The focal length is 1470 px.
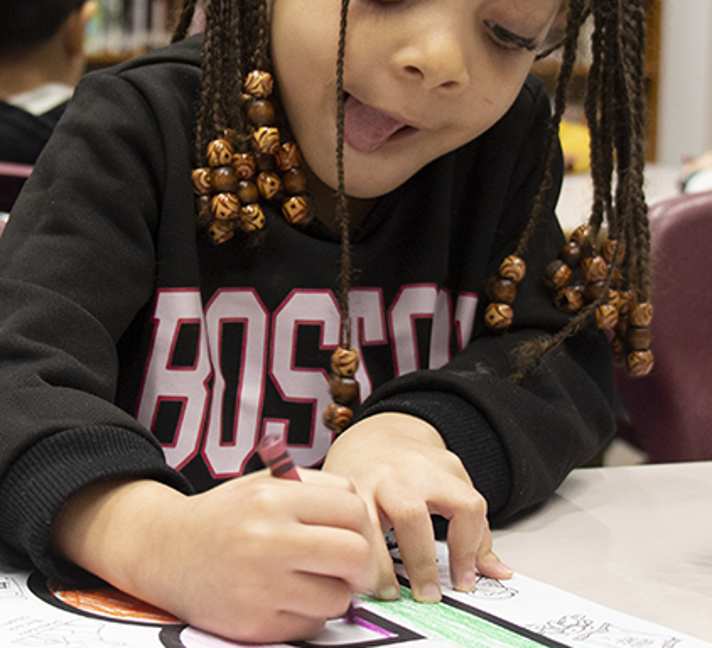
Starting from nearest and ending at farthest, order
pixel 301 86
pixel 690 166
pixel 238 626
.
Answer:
pixel 238 626 → pixel 301 86 → pixel 690 166

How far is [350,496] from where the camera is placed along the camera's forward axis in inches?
24.7

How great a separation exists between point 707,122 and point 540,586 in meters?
5.96

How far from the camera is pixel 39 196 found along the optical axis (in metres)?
0.85

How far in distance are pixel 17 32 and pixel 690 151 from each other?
4748 millimetres

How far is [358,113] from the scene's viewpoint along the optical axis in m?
0.86

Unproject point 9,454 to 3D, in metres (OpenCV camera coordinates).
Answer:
(-0.16, 0.06, 0.68)

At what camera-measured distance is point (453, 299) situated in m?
1.03

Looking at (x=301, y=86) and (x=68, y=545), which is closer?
(x=68, y=545)

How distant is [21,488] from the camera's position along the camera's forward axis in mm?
675

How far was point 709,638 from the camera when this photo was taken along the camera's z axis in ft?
2.06

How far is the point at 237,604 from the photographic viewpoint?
1.97 feet

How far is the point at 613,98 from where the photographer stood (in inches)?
37.9

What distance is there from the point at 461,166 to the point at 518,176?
5cm

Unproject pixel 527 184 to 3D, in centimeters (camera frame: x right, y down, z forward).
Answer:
(12, -10, 105)

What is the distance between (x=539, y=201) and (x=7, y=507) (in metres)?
0.48

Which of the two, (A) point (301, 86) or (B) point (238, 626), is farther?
(A) point (301, 86)

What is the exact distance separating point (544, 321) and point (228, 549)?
413 mm

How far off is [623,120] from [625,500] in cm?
26

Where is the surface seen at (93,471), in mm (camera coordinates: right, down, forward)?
(-120, 68, 673)

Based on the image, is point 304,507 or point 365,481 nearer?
point 304,507

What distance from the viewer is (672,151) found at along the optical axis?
6636 mm

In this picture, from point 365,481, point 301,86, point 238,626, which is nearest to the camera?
point 238,626
